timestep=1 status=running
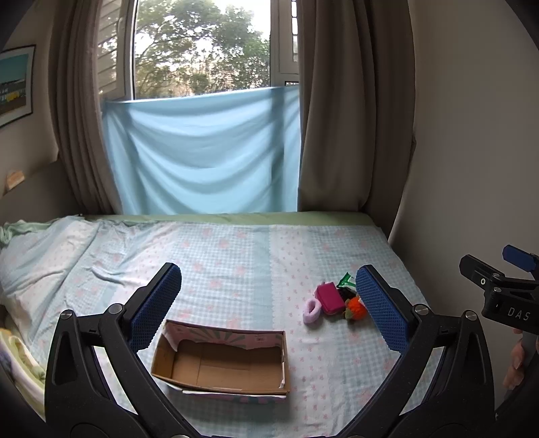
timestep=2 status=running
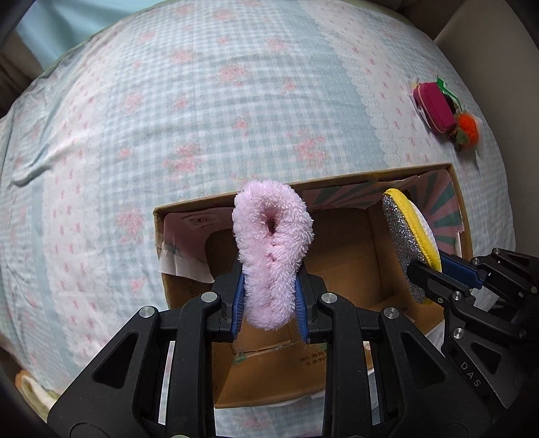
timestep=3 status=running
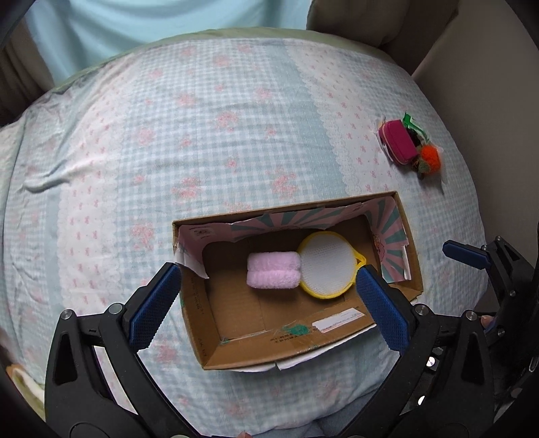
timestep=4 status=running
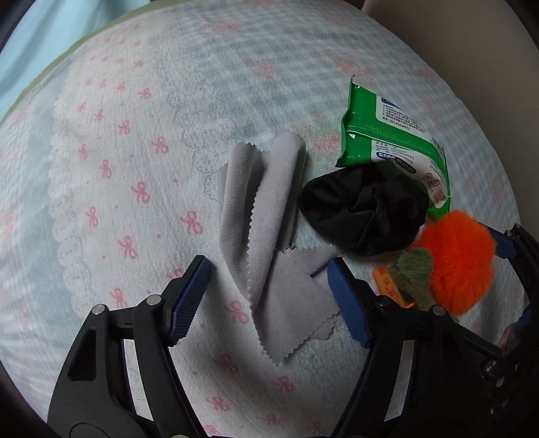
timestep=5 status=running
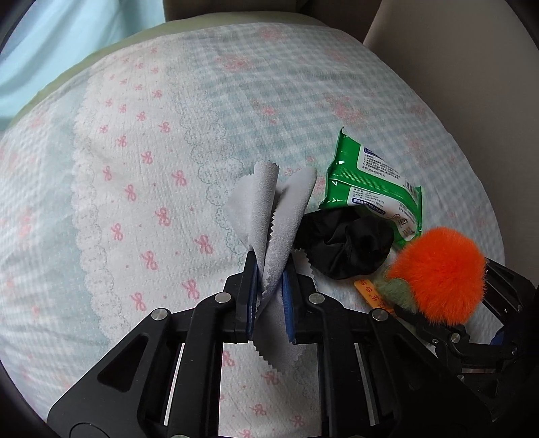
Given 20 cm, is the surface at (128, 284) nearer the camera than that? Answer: yep
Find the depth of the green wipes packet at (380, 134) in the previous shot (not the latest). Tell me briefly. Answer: Around 11 cm.
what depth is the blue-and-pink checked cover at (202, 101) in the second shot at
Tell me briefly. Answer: The camera is 26 cm from the blue-and-pink checked cover at (202, 101) in the second shot.
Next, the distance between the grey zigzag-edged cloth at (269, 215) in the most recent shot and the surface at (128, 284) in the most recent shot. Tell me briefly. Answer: Close to 13 cm.
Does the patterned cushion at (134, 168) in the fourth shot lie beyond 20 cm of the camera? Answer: nope
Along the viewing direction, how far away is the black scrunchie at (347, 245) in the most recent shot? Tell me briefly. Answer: 13 cm from the camera.
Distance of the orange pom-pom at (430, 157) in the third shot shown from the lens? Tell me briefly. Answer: Close to 37 cm.
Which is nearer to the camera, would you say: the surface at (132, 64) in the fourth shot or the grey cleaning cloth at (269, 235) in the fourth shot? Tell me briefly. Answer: That's the grey cleaning cloth at (269, 235) in the fourth shot.
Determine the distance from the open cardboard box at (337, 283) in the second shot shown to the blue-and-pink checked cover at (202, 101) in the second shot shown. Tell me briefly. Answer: approx 30 cm
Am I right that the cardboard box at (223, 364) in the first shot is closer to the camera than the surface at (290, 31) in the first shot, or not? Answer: yep
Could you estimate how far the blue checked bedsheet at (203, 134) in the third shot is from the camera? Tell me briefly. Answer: About 36 cm from the camera.
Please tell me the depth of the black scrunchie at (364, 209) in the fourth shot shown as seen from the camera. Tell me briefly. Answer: The depth is 10 cm.
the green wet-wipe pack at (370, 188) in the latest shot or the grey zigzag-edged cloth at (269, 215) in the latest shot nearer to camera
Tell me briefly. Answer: The grey zigzag-edged cloth is the nearer one.
